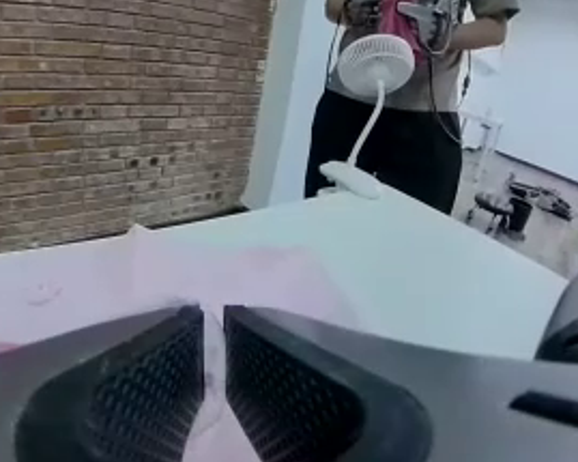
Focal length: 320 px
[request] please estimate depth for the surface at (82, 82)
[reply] 907 mm.
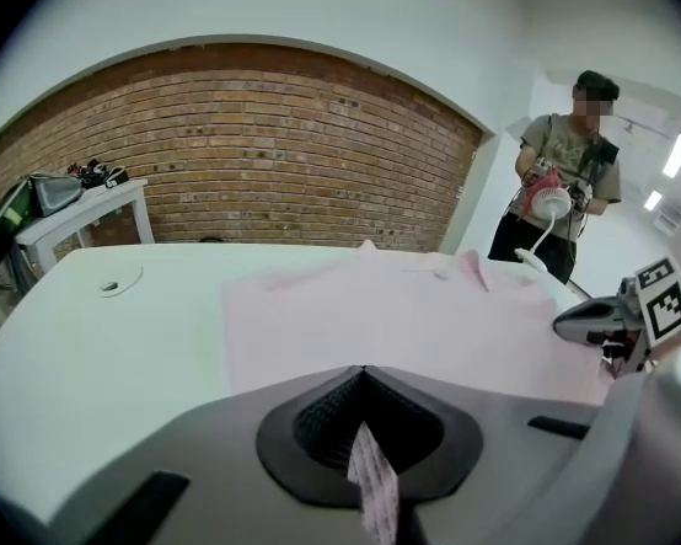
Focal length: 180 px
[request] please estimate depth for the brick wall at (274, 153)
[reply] 888 mm.
